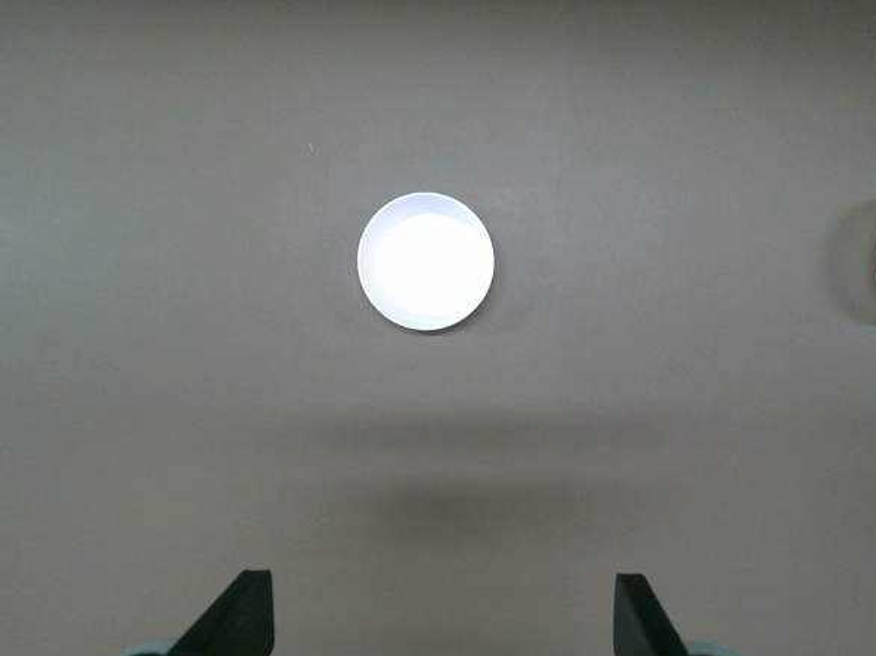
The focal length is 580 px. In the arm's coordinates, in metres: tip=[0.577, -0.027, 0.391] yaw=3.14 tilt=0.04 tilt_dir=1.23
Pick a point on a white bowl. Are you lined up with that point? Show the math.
White bowl: pixel (426, 257)
Going straight down, the gripper lands at: (478, 375)
Offset right in the image: about -0.046 m
Offset up in the image: about 0.114 m
Image right, in the arm's axes = (cos(yaw), sin(yaw)) = (cos(3.14), sin(3.14)) = (-1.000, 0.002)
Image up, in the arm's axes = (-sin(yaw), cos(yaw)) = (-0.002, -1.000)
Move = offset right * image right + offset up * image up = -0.046 * (-1.000, 0.002) + 0.114 * (-0.002, -1.000) = (0.046, -0.114) m
New position = tip + move = (0.577, -0.027) + (0.046, -0.114) = (0.623, -0.141) m
Length of the move = sqrt(0.046^2 + (-0.114)^2) = 0.123 m
Lined up (within 0.02 m)? 0.123 >= 0.02, so no
